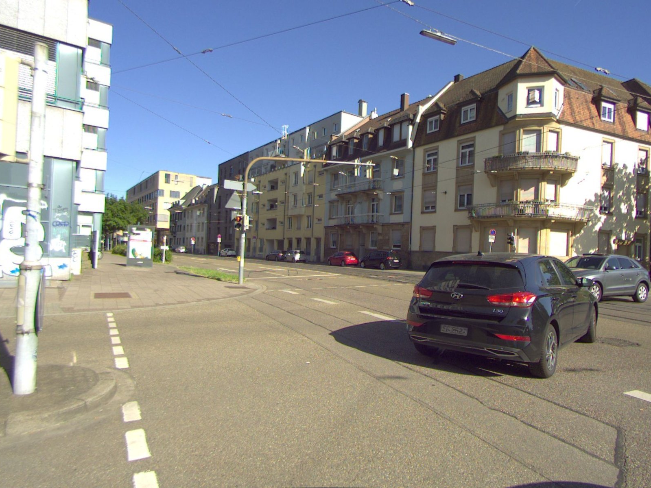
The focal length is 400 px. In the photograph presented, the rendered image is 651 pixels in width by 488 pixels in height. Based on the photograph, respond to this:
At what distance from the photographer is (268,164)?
207 ft

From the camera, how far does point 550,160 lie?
91.1ft

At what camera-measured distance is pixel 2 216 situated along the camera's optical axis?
1278cm

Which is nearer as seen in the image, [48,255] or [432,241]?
[48,255]

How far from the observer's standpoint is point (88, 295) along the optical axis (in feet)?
35.4

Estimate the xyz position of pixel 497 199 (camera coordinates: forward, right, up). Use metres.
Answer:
(28.82, 12.46, 3.12)

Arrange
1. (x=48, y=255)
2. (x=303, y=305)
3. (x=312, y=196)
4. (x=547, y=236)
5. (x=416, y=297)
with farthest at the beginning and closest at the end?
1. (x=312, y=196)
2. (x=547, y=236)
3. (x=48, y=255)
4. (x=303, y=305)
5. (x=416, y=297)

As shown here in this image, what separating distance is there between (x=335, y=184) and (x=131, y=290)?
116ft

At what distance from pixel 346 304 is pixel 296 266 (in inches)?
714

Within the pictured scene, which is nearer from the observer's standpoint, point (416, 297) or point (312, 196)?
point (416, 297)

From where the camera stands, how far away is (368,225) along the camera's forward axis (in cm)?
4213

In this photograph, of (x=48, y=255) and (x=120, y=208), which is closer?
(x=48, y=255)

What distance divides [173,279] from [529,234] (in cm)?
2468

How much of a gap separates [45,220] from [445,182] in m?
28.8

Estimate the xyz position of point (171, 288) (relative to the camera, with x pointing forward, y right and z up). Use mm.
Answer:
(13301, -5109, -1411)

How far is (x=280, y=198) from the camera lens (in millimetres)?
59026

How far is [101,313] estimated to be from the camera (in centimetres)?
838

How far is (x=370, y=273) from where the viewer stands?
23.4 meters

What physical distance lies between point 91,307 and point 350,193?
36.3m

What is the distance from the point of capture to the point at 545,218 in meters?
28.1

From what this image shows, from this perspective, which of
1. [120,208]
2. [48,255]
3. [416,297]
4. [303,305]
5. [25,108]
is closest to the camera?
[25,108]

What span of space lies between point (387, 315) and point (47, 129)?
12471 mm

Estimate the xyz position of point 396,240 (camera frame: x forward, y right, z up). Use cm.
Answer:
(3890, 692, 30)
